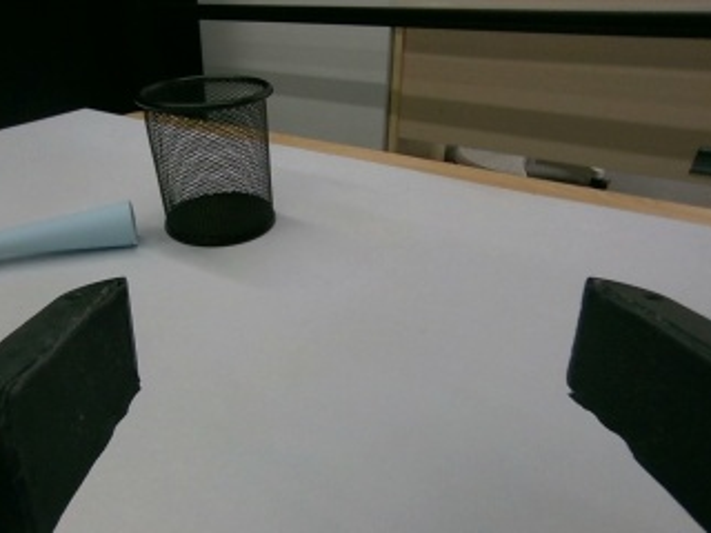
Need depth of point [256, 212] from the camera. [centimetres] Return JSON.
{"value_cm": 33.4}
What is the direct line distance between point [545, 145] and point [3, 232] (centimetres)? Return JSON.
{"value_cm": 139.1}
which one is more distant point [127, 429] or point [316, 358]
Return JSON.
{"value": "point [316, 358]"}
